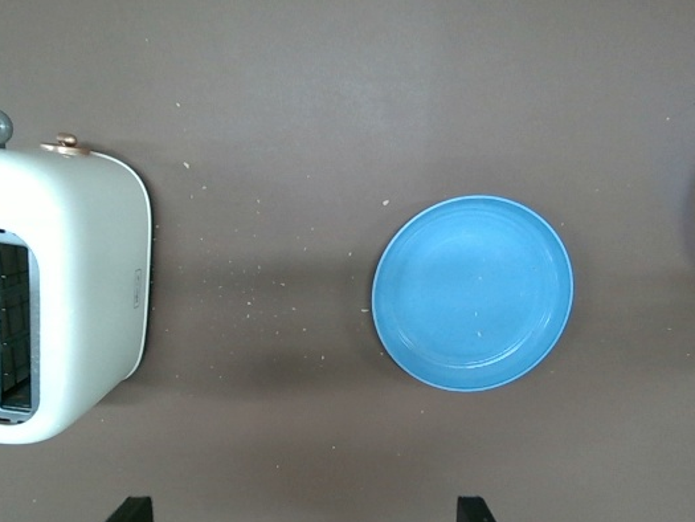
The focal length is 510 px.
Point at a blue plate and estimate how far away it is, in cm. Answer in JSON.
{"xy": [474, 277], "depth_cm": 51.7}
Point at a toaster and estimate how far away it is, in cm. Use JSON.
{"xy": [50, 220], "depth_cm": 35.2}
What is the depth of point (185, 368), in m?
0.552
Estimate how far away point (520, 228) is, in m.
0.498
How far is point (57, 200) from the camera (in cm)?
35.3
